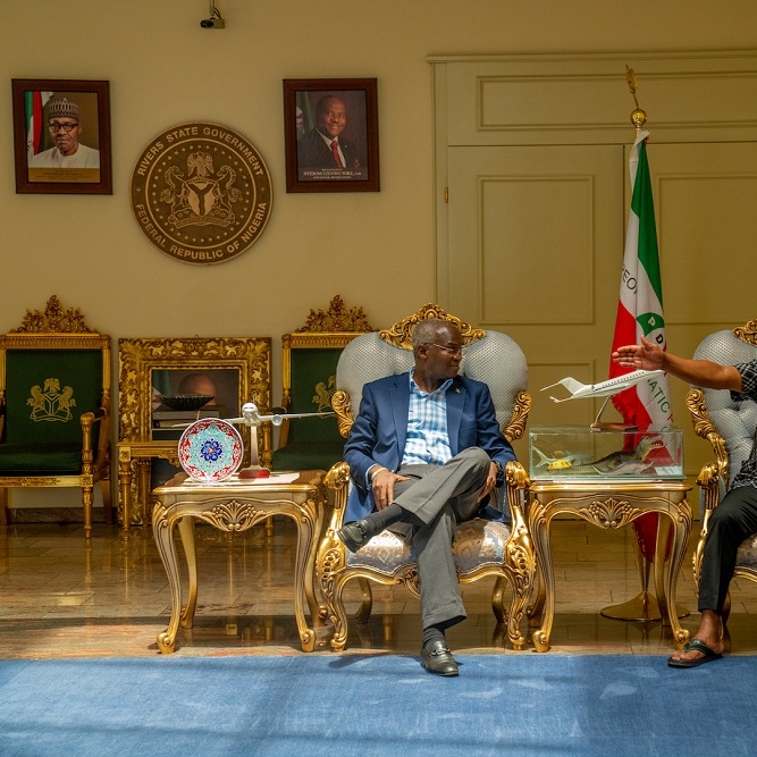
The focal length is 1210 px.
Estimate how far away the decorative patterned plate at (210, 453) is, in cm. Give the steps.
Edges: (177, 449), (243, 449)
Actual size ≈ 23.6 cm
Apparent size = 243 − 177 = 66 px
Depth = focal length × actual size / apparent size = 1210 × 23.6 / 66 = 432.7 cm
